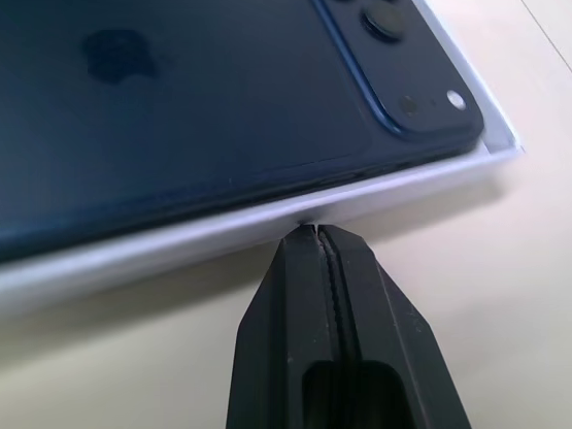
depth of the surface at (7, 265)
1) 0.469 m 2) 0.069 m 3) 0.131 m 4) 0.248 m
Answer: 2
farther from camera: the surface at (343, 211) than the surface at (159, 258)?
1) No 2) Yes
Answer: 2
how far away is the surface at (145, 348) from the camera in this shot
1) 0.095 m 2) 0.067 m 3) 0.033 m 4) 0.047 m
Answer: 1
